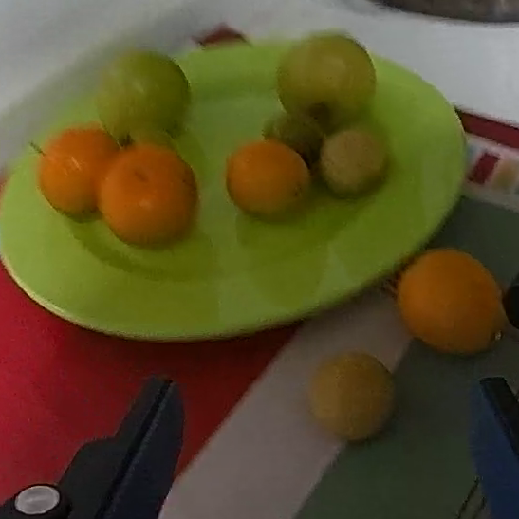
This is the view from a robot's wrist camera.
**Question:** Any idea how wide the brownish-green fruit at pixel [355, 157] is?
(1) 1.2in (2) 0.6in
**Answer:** 1

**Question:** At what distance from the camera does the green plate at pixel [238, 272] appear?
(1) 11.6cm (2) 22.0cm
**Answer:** 2

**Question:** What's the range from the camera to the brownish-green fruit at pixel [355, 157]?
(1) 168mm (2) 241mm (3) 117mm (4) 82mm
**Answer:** 2

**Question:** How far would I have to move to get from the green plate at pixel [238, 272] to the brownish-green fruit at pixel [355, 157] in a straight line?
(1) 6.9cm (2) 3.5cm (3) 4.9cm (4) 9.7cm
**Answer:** 1

